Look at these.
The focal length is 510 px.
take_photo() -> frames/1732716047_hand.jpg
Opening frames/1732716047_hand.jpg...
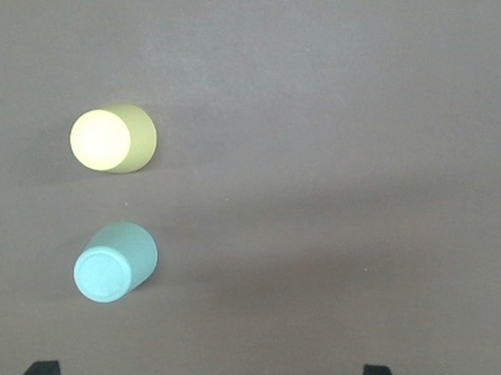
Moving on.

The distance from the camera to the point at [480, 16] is 0.537 meters.
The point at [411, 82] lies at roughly 0.546 meters from the camera.
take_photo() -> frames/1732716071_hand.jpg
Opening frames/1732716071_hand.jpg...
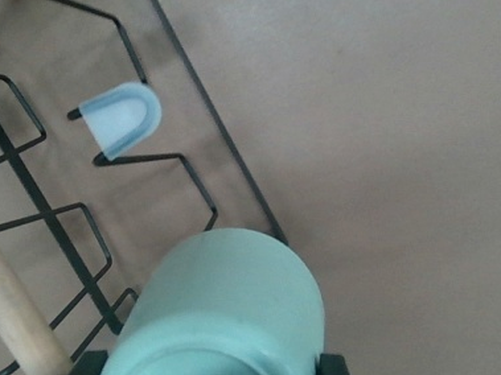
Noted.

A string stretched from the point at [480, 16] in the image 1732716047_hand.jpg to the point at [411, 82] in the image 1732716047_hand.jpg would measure 0.098 meters.
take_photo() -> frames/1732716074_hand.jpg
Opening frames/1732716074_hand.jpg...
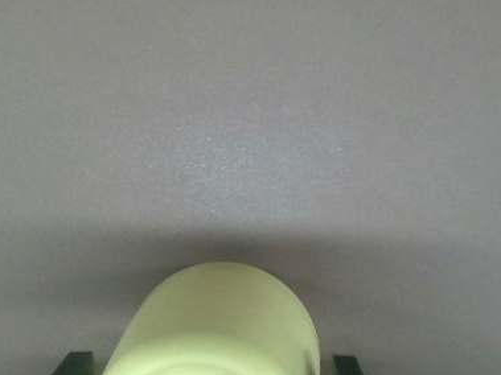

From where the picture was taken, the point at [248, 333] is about 0.134 meters away.
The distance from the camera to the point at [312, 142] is 0.202 meters.
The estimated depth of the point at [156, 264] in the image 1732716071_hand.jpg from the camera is 0.340 meters.
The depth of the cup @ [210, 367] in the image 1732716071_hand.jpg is 0.129 meters.
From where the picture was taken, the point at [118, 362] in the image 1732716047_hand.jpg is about 0.589 meters away.
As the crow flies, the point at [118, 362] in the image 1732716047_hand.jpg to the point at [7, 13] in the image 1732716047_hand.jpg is 0.406 meters.
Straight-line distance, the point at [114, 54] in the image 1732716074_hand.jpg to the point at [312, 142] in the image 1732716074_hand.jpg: 0.087 meters.
